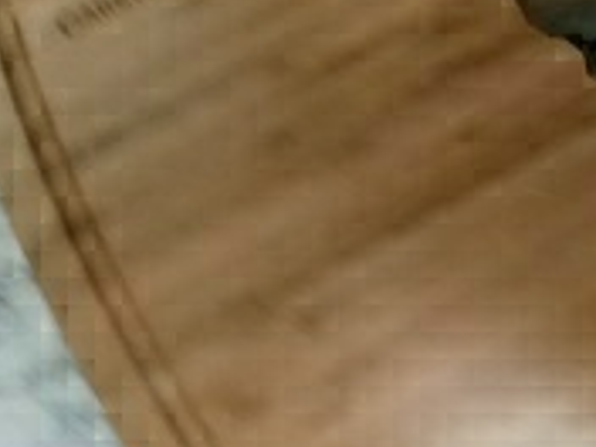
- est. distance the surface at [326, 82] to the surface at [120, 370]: 5 inches
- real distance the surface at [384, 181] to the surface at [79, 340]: 4 inches
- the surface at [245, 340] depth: 13 inches
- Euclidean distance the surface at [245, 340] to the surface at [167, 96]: 3 inches
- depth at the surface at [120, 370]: 14 inches
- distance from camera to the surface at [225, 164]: 14 inches
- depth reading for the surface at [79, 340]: 14 inches
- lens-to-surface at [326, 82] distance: 14 inches
